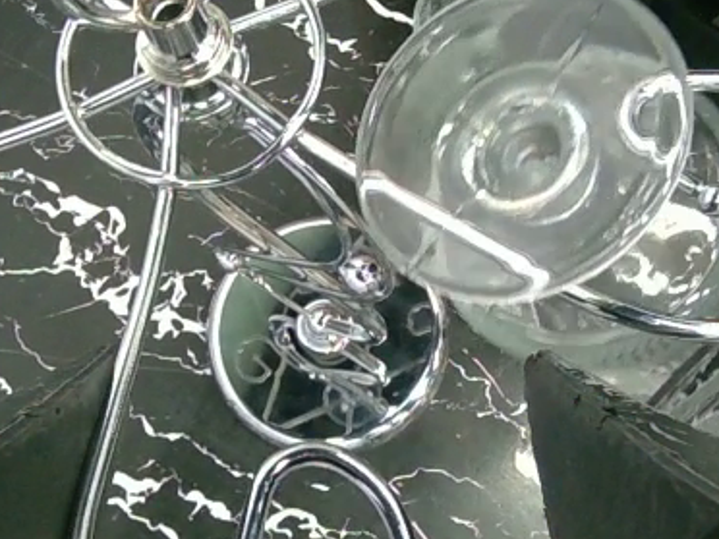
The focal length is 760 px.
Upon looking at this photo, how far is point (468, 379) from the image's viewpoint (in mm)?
454

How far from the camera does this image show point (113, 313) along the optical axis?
476 millimetres

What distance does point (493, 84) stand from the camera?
12.9 centimetres

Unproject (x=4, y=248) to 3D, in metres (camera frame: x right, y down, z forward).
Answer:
(-0.236, -0.014, 0.492)

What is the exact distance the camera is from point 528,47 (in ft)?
0.416

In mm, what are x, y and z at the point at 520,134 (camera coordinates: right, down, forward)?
(27, -23, 127)

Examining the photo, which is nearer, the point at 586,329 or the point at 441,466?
the point at 586,329

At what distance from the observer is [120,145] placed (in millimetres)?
508

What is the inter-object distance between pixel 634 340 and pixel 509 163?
51 mm

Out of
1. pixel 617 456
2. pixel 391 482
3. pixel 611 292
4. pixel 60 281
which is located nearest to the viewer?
pixel 617 456

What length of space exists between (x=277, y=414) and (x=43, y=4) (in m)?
0.348

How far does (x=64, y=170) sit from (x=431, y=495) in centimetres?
32.0

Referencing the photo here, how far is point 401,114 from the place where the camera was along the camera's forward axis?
134 millimetres

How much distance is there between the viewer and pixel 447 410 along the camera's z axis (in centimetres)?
45.0

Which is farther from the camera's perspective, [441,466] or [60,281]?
[60,281]

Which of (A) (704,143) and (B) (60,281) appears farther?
(B) (60,281)

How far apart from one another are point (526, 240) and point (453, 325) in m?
0.345

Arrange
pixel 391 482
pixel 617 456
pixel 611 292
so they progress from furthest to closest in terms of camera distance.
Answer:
pixel 391 482, pixel 611 292, pixel 617 456

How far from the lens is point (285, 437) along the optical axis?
44.1 centimetres

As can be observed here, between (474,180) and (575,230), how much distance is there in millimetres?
20

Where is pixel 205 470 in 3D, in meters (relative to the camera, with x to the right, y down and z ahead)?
(-0.092, 0.120, 0.447)

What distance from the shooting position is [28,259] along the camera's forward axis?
1.605 ft

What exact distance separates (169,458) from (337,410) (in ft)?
0.350
